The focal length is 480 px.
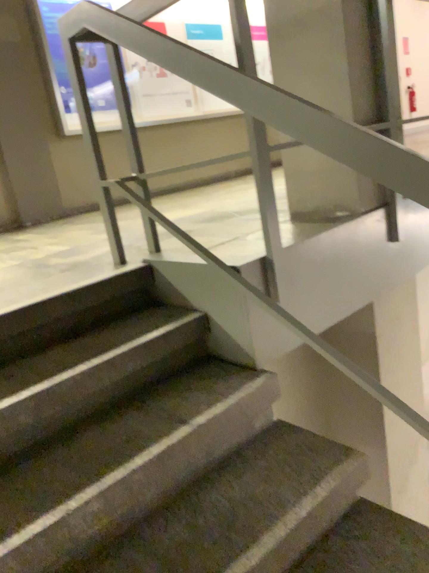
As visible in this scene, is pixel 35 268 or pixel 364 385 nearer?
pixel 364 385

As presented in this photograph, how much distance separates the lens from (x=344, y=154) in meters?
1.03

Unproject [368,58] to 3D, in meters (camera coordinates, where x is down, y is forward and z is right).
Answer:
(-0.85, 1.84, 0.60)

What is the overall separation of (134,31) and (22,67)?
136 inches

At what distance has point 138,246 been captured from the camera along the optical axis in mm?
2486

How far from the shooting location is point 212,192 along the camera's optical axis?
3699mm

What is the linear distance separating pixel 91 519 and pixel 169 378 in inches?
22.6

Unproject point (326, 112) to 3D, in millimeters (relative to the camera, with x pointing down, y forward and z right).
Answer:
(-379, 1082, 254)

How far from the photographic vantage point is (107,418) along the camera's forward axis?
140cm

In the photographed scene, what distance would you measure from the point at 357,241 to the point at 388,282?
269 millimetres

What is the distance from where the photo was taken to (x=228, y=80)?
1.21 m

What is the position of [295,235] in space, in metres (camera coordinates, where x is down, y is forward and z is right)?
(-0.19, 2.07, 0.35)

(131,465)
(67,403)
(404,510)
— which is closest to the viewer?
(131,465)

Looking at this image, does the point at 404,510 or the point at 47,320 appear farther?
the point at 404,510

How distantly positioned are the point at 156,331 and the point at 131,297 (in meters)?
0.28

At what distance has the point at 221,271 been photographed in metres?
1.52

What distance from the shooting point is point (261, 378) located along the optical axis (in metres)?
1.52

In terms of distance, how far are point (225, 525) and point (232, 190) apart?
287 centimetres

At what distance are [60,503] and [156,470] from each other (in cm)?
24

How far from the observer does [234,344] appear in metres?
1.60

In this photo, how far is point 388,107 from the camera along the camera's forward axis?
1.87m

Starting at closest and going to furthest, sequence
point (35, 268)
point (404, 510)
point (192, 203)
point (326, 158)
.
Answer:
point (326, 158), point (35, 268), point (404, 510), point (192, 203)

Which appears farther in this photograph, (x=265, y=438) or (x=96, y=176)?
(x=96, y=176)
